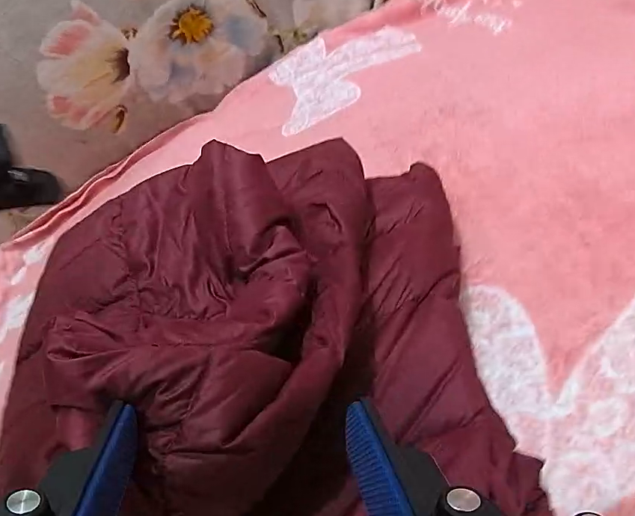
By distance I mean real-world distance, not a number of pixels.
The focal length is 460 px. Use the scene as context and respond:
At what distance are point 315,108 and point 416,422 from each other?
0.44 meters

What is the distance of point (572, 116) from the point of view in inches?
11.41

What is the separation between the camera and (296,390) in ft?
0.46

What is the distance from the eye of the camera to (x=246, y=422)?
128 millimetres

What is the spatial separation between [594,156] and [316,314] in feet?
0.69

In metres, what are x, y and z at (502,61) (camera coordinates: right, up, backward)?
(0.185, 0.189, -0.396)

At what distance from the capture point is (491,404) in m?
0.17

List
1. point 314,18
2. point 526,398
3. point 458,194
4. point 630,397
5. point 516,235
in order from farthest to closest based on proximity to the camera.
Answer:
point 314,18 > point 458,194 > point 516,235 > point 526,398 > point 630,397

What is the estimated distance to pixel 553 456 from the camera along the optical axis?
0.15m

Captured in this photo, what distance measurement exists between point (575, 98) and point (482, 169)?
109 millimetres

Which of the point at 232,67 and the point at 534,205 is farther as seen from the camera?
the point at 232,67

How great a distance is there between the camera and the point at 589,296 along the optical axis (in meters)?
0.19

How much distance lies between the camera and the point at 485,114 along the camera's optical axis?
34.7cm

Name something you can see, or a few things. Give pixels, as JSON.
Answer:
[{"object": "jacket", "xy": [238, 333]}]

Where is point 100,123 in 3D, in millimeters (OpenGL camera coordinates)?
(-344, 228, -675)

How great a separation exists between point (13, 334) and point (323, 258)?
61.0 centimetres

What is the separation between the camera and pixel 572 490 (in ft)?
0.45

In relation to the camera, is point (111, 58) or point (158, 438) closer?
point (158, 438)
